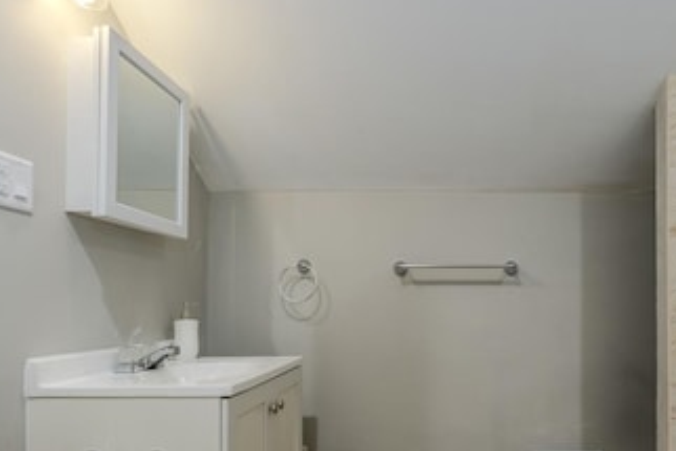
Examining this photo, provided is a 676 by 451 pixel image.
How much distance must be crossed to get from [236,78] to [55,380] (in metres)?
1.07

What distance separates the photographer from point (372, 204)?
7.14 feet

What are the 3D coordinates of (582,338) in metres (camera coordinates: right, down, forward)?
(1.00, 0.46, 1.91)

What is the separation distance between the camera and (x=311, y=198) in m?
2.23

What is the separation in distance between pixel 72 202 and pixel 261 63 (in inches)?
28.9

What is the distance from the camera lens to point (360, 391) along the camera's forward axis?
207 centimetres

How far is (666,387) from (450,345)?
0.83m

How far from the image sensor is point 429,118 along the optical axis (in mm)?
1895

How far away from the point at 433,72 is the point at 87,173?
3.46 feet

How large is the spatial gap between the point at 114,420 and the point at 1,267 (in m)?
0.40

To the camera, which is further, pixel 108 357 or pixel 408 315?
pixel 408 315

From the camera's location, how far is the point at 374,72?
1809mm

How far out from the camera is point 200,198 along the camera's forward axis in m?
2.25

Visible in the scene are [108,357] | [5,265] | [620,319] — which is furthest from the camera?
[620,319]

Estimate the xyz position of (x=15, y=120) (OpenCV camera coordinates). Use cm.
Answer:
(-68, -21, 136)

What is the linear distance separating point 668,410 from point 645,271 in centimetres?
69

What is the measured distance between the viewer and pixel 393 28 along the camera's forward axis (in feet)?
5.56

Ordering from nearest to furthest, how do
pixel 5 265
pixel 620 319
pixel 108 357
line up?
pixel 5 265
pixel 108 357
pixel 620 319

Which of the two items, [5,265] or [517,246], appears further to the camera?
[517,246]

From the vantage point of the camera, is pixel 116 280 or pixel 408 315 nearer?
pixel 116 280

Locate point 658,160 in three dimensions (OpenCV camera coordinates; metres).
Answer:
(1.08, -0.22, 1.61)

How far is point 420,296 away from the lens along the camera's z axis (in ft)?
6.82

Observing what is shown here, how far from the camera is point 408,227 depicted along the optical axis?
2.13m
